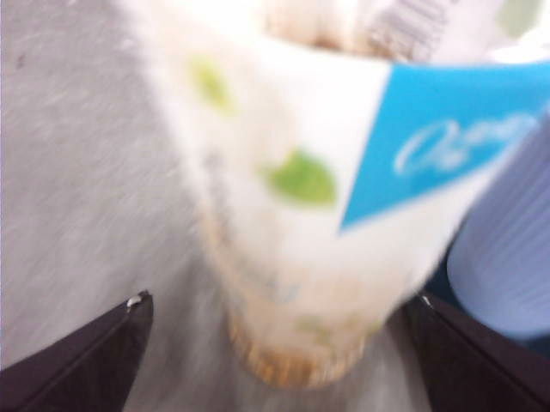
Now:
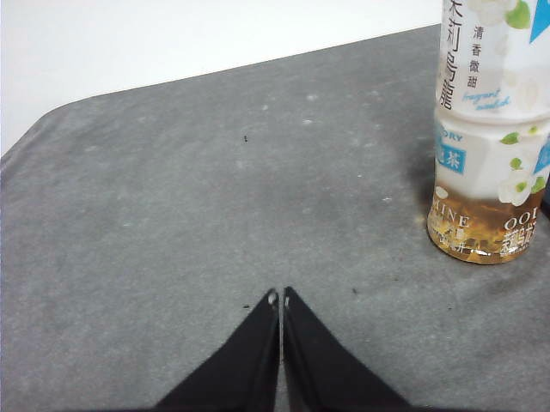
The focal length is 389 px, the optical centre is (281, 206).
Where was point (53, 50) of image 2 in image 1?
out of view
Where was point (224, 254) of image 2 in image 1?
out of view
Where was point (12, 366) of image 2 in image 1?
out of view
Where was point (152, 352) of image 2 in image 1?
out of view
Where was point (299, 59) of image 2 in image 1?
out of view
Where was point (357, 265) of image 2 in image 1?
hidden
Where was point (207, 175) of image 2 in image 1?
out of view
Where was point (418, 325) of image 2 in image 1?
out of view
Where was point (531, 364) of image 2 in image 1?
out of view
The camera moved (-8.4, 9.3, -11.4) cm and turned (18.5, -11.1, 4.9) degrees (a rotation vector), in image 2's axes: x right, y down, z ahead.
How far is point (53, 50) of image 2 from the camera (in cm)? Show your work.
Match in image 1: out of view, so can't triangulate
Depth by eye: about 63.0 cm
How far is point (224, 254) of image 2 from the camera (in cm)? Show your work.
Match in image 1: out of view, so can't triangulate
Depth by eye: about 30.6 cm
